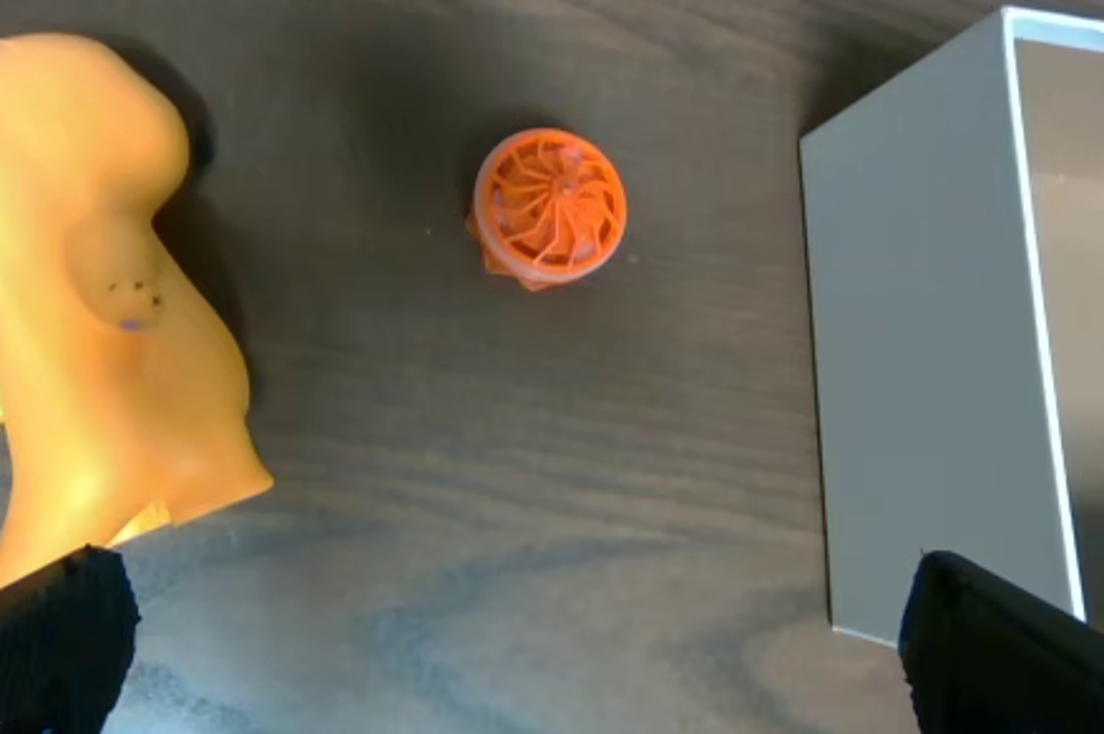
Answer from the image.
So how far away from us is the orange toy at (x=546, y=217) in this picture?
26.5 centimetres.
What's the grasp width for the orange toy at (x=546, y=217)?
5.2 centimetres.
